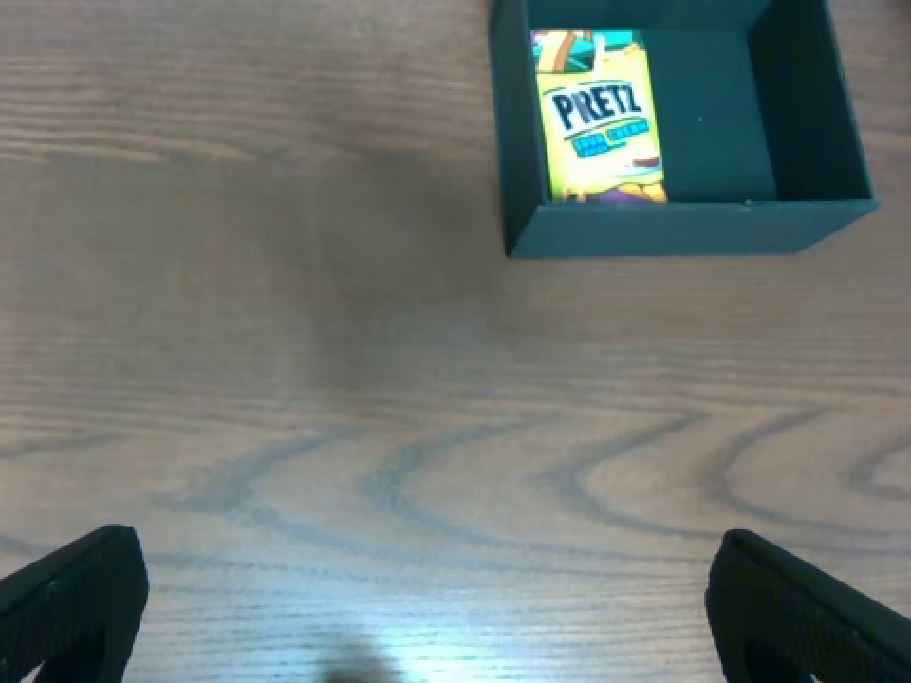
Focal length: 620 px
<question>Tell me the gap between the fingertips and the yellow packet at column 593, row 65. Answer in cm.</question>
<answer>approx. 39.5 centimeters</answer>
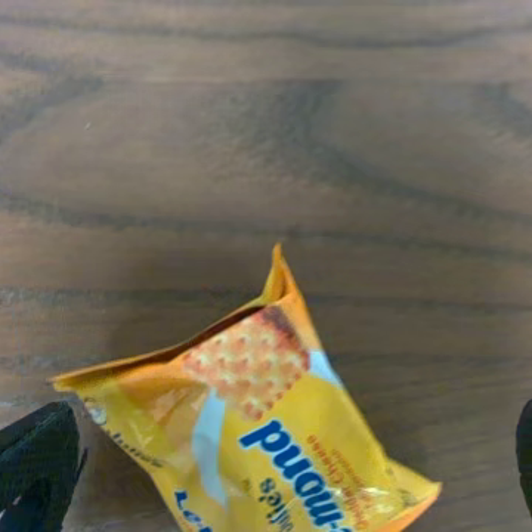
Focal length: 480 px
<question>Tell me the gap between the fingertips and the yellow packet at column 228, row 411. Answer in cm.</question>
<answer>approx. 1.4 centimeters</answer>
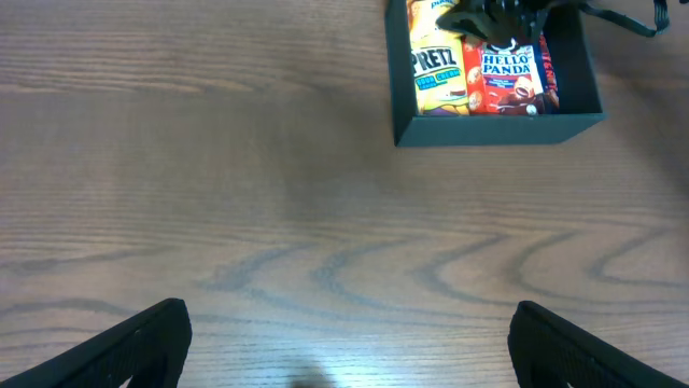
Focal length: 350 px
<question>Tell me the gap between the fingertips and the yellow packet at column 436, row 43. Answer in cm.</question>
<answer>approx. 38.5 centimeters</answer>
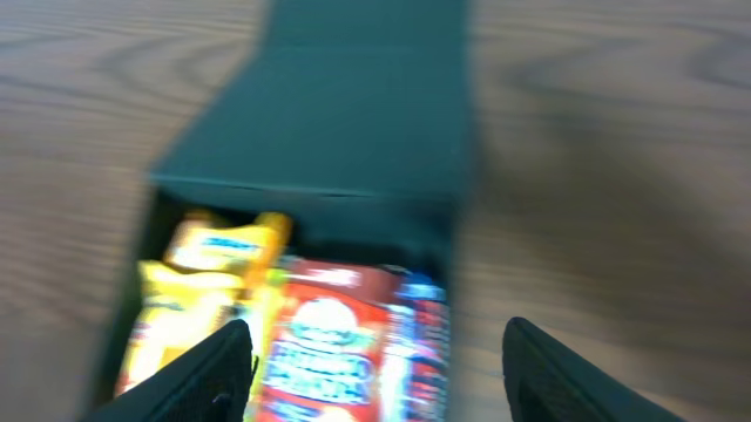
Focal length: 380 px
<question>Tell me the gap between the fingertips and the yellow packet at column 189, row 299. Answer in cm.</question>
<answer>approx. 16.6 centimeters</answer>
